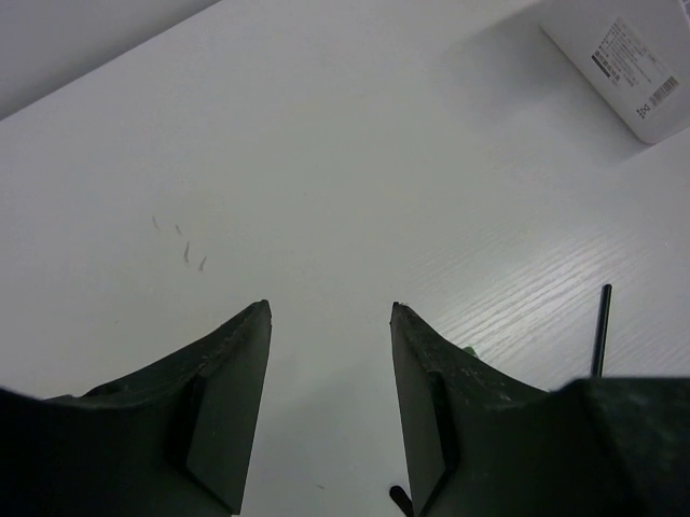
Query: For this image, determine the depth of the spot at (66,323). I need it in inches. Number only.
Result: 12.6
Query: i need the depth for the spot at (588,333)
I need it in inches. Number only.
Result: 11.1
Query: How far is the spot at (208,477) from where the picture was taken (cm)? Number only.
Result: 8.5
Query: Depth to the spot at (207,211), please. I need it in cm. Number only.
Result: 33.5
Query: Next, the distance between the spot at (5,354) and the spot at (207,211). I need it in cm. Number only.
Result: 18.6
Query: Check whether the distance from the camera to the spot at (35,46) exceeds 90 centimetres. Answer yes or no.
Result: no
